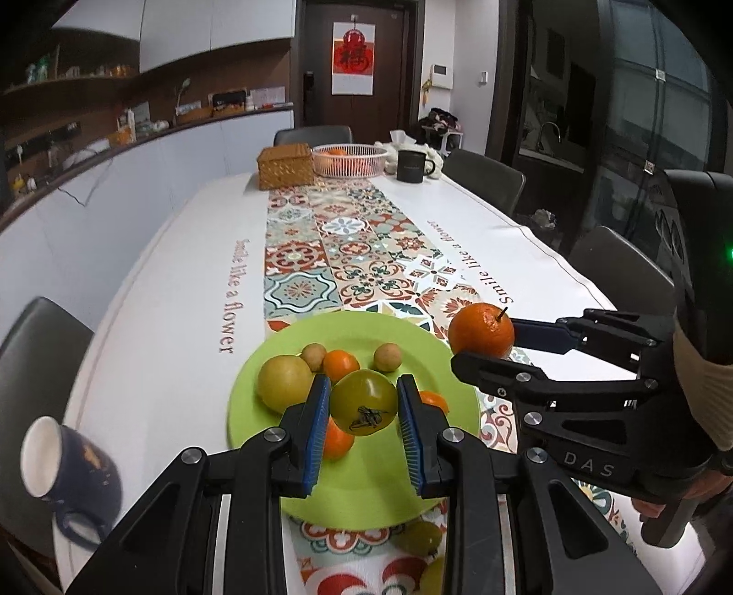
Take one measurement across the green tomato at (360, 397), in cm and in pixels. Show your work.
True size: about 2.7 cm
Edge pixels: (348, 374), (378, 431)
Size in the image = sqrt((378 - 348)^2 + (431 - 374)^2) = 64 px
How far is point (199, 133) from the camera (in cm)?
125.1
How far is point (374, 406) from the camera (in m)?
0.107
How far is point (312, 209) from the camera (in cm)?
58.3
